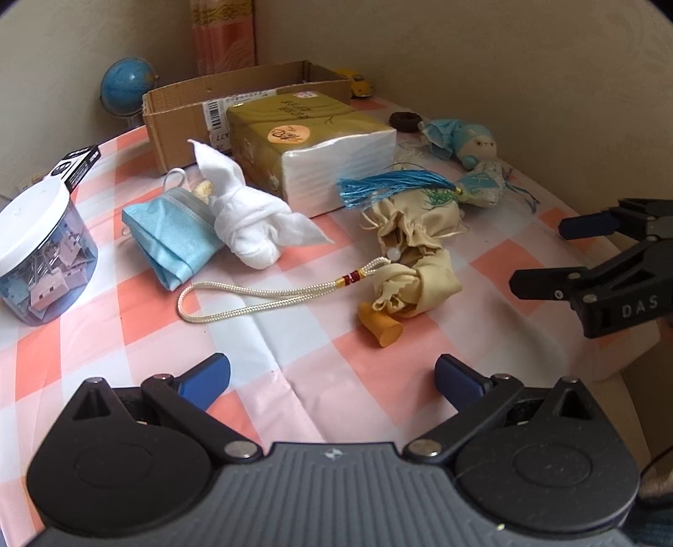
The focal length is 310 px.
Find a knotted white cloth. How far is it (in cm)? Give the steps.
Position in the image: (248, 219)
Endpoints: (222, 241), (260, 190)
Size in the image = sqrt((260 - 222)^2 + (241 - 190)^2) = 64 px
True size: about 3.8 cm
Distance from the camera = focal length * true size / size in the image = 310 * 3.8 / 64 = 18.4 cm
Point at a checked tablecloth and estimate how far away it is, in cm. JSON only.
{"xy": [295, 345], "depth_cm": 16.0}
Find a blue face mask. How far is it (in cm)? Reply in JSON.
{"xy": [173, 236], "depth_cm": 17.7}
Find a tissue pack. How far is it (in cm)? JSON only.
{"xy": [320, 147], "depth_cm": 18.9}
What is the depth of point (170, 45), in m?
0.809
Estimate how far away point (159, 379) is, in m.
0.088
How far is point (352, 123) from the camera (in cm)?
21.1
